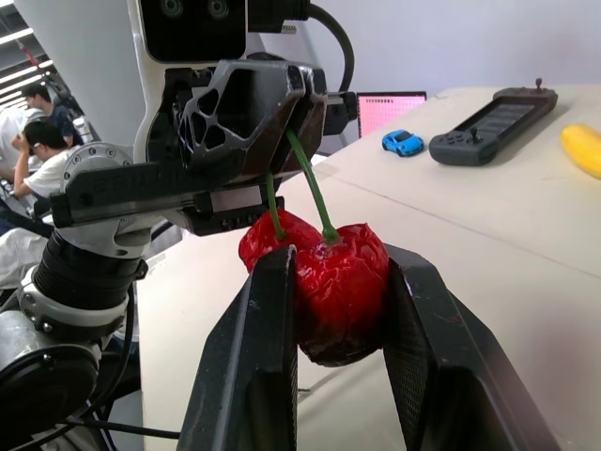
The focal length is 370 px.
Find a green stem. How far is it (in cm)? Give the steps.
Pixel: (331, 235)
Endpoints: (293, 132), (333, 243)
Size in the image = sqrt((333 - 293)**2 + (243 - 132)**2) = 118 px
Physical size ~ 2.7 cm
Depth = focal length * physical size / size in the image = 370 * 2.7 / 118 = 8.5 cm
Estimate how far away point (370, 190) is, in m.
0.570
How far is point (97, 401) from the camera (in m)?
0.296
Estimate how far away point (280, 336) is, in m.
0.061
